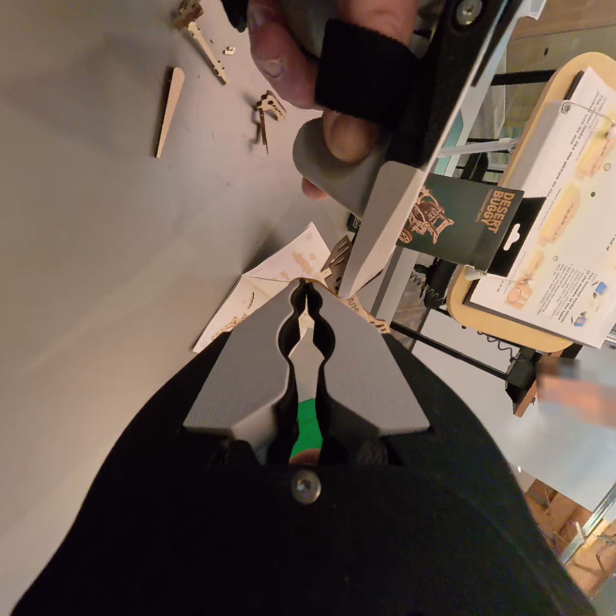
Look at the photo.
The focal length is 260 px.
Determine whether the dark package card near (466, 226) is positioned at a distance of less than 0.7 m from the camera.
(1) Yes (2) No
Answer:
1
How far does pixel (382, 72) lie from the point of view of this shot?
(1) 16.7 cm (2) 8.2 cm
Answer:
2
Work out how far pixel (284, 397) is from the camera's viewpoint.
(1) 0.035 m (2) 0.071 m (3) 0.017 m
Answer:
2
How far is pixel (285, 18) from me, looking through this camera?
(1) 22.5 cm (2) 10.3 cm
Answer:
2
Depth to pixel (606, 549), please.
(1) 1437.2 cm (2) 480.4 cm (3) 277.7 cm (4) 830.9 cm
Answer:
3
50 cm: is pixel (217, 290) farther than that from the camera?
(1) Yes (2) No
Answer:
2
